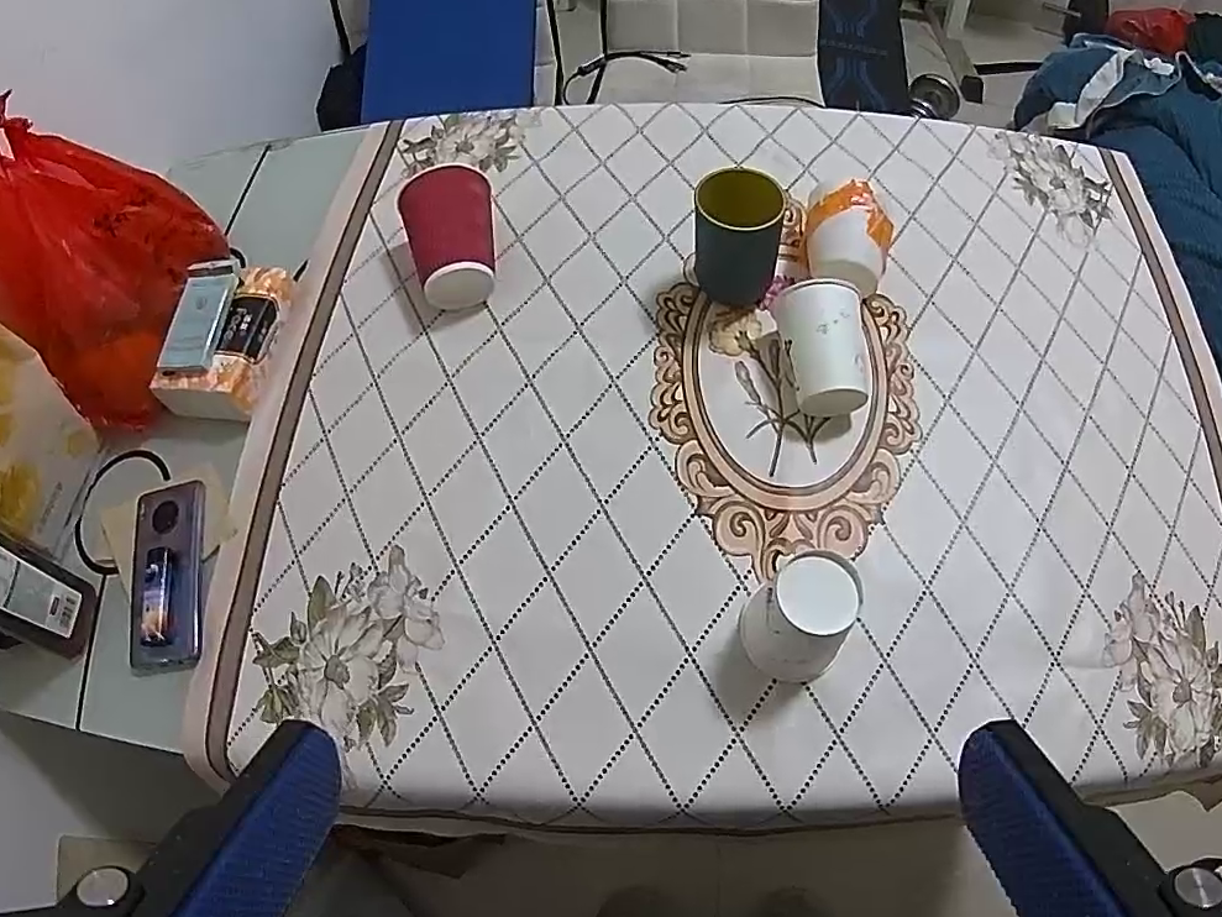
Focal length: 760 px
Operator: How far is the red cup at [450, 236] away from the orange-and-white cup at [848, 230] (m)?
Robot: 0.327
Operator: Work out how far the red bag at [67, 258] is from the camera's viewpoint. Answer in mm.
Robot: 495
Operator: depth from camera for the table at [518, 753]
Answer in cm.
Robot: 48.2
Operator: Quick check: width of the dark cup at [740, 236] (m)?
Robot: 0.065
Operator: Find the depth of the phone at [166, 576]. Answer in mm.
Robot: 526
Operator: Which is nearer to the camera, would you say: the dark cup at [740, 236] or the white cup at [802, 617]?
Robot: white cup
